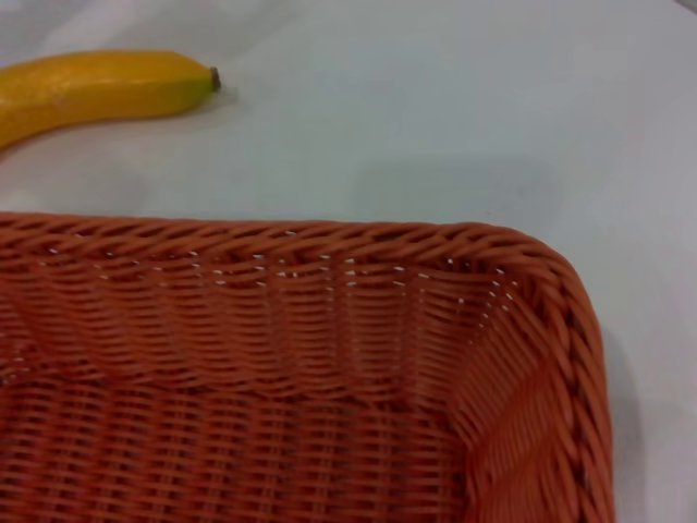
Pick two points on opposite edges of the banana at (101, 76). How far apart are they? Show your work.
Real size ≈ 3.7 cm
Opposite edges: (97, 52), (110, 119)
Size in the image = sqrt((110 - 97)^2 + (119 - 52)^2) = 68 px
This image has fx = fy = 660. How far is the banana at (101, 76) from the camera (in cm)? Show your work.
Depth = focal length * real size / size in the image = 660 * 3.7 / 68 = 35.9 cm
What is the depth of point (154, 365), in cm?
28.5
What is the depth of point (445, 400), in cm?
27.5
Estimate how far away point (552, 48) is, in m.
0.396
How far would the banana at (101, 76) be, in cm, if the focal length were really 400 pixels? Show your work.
Depth = focal length * real size / size in the image = 400 * 3.7 / 68 = 21.8 cm
